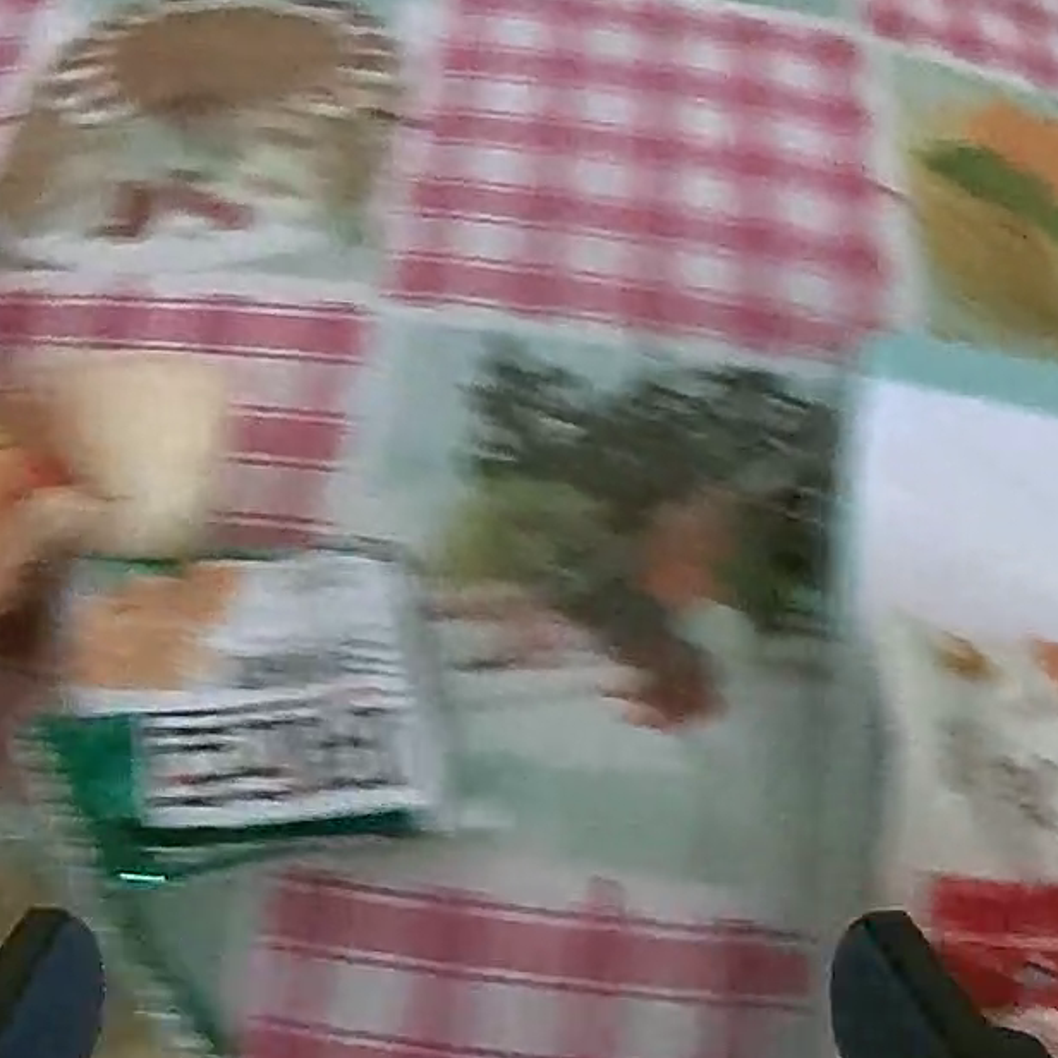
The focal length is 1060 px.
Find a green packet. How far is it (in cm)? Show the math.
Location: (249, 705)
Opposite edges: (33, 738), (431, 670)
Size in pixels = √((431 − 33)² + (738 − 670)²) = 404 px
True size ≈ 6.7 cm
Distance from the camera = focal length × true size / size in pixels = 1060 × 6.7 / 404 = 17.6 cm
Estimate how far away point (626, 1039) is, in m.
0.175
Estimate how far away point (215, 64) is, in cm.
25.1
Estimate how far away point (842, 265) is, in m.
0.231
